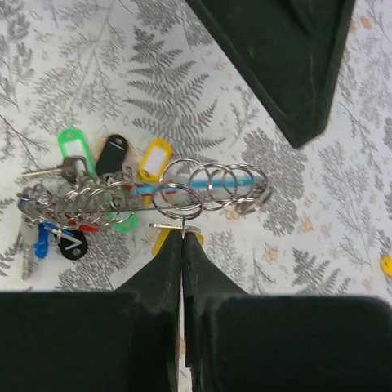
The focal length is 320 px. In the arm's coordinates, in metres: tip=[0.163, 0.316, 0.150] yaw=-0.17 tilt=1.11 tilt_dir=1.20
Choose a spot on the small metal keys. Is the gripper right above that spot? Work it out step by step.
Small metal keys: pixel (76, 214)
Going straight down, the gripper lands at: (124, 251)
Gap right in the picture: about -0.041 m
Gap up in the picture: about 0.031 m
Picture right, in the arm's axes = (cos(yaw), sin(yaw)) = (cos(-0.17), sin(-0.17)) = (0.986, -0.169)
Picture up, in the arm's axes = (-sin(yaw), cos(yaw)) = (0.169, 0.986)
Move = gap right * picture right + gap up * picture up = -0.041 * (0.986, -0.169) + 0.031 * (0.169, 0.986) = (-0.035, 0.037) m
Target = tip + move = (0.163, 0.316) + (-0.035, 0.037) = (0.128, 0.353) m
Distance to move = sqrt((-0.035)^2 + 0.037^2) = 0.051 m
Lined up (within 0.02 m)? 0.051 >= 0.02, so no
